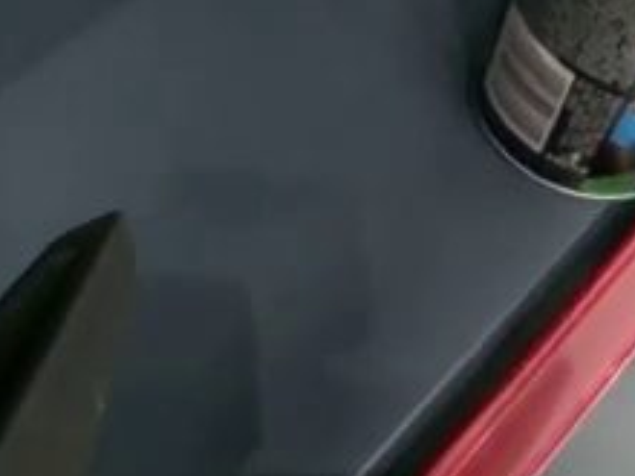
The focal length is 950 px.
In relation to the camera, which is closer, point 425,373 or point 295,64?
point 425,373

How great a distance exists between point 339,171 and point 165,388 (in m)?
0.070

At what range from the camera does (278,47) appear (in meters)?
0.264

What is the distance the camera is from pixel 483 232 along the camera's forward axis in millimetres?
237

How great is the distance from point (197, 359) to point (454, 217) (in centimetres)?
7.2

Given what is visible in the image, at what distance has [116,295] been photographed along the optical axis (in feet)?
0.405

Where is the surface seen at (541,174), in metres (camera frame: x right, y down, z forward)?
(0.058, -0.016, 0.240)

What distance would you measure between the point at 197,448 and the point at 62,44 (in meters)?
0.118

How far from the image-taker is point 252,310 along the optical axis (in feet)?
0.750

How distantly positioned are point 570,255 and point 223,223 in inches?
3.44

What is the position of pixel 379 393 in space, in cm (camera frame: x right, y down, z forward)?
(1.5, 3.6, 21.8)

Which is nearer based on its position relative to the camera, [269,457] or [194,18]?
[269,457]

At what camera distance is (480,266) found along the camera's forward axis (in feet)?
0.762

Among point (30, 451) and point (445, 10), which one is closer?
point (30, 451)

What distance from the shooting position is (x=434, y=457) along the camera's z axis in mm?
216

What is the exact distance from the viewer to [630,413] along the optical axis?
1161 mm

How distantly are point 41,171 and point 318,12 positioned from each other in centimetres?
8.6

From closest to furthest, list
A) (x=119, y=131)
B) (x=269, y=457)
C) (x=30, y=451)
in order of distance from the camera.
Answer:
(x=30, y=451) < (x=269, y=457) < (x=119, y=131)

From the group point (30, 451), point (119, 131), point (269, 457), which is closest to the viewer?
point (30, 451)

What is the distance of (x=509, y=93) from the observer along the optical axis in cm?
23.0

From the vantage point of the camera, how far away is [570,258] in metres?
0.235

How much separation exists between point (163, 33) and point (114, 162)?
0.042 metres

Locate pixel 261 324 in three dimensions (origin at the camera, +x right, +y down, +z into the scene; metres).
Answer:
(-0.013, 0.021, 0.227)
